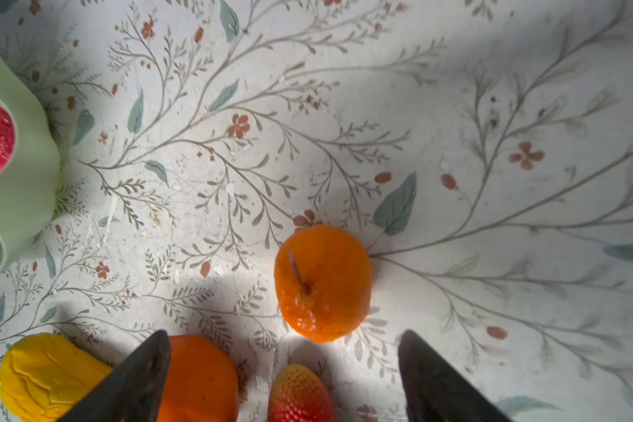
Query: A speaker who always confuses left and right asks for 'the left one' of the yellow squash and the red strawberry at column 299, row 407 in this picture. Which do they actually want, the red strawberry at column 299, row 407 or the yellow squash?
1) the yellow squash 2) the red strawberry
Result: 2) the red strawberry
Query: Were the two exactly the same model, which would appear bigger in this gripper's view, the yellow squash or the red strawberry at column 299, row 407?
1) the red strawberry 2) the yellow squash
Result: 1) the red strawberry
Query: Tapping the yellow squash on its left edge sends it which way, away from the centre or toward the centre of the image?
1) away from the centre 2) toward the centre
Result: 2) toward the centre
Query: With one ping from a sonar on the camera, would it pick up the echo off the yellow squash before the one off the red strawberry at column 299, row 407?
1) yes 2) no
Result: 2) no
